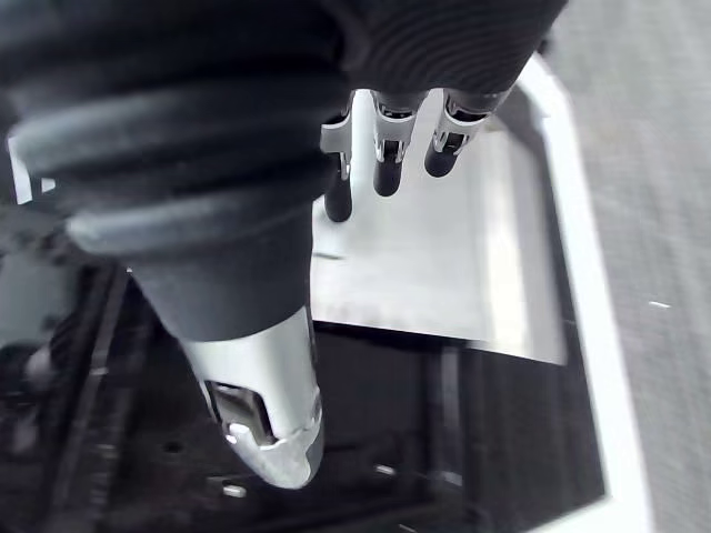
Q: Work out which of the point at (301,388) and the point at (66,22) is closer to the camera.
A: Closer: the point at (66,22)
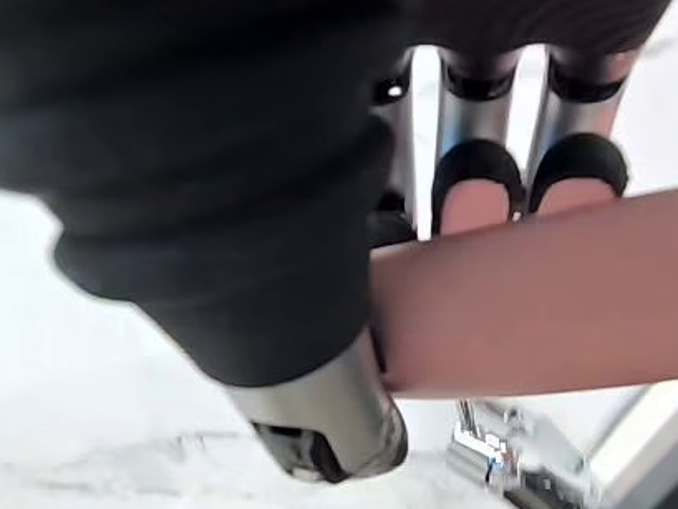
Q: Work out which of the point at (25,106) and the point at (353,398) is closer to the camera.
A: Closer: the point at (25,106)
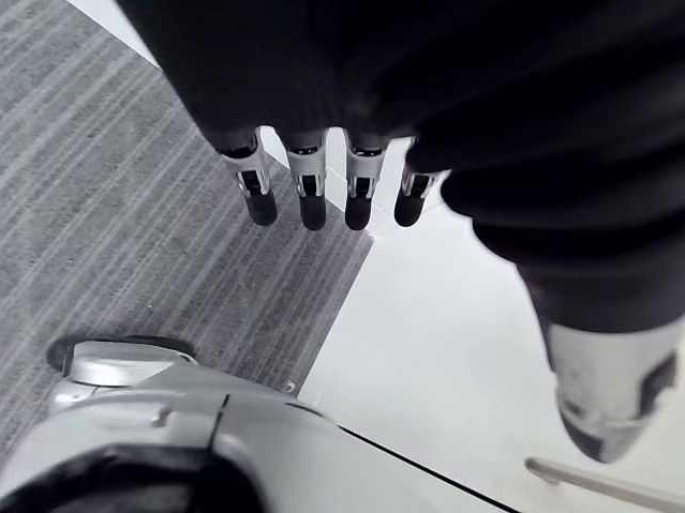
Q: Work out which of the grey floor at (106,212) and the point at (333,273) is closer to the camera.
A: Closer: the grey floor at (106,212)
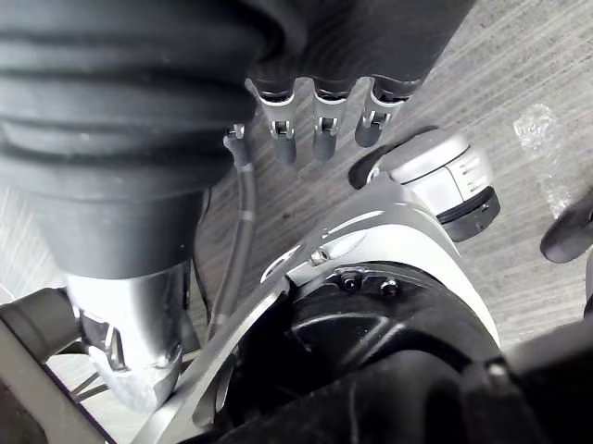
Q: Work out which of the point at (435,318) and the dark floor at (520,84) is closer to the camera.
A: Closer: the point at (435,318)
